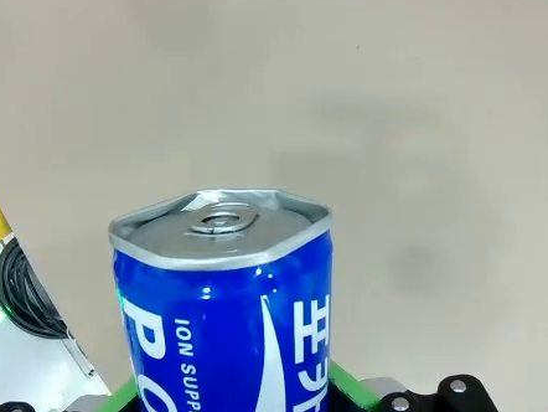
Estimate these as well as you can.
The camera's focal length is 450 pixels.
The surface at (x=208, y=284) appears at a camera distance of 8.0 cm.
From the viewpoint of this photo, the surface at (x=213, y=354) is 8.3 cm away.
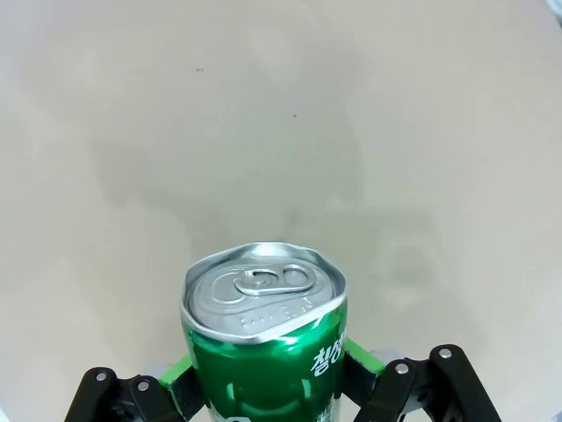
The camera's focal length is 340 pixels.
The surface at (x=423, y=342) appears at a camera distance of 19.7 cm.
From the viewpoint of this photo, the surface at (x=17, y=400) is 21.0 cm away.
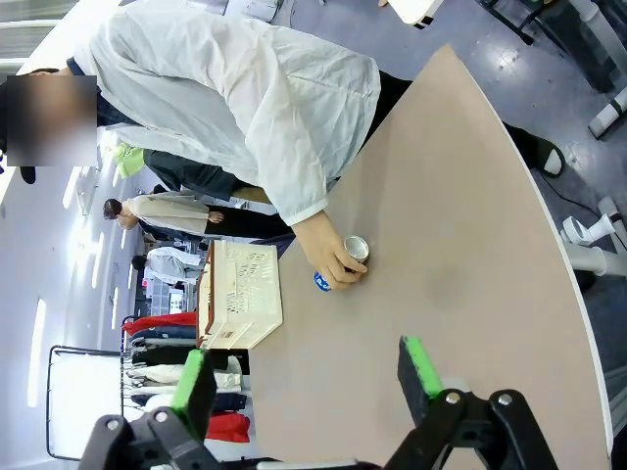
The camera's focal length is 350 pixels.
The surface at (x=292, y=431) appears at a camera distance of 85.4 cm.
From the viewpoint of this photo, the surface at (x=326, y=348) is 72.6 cm away.
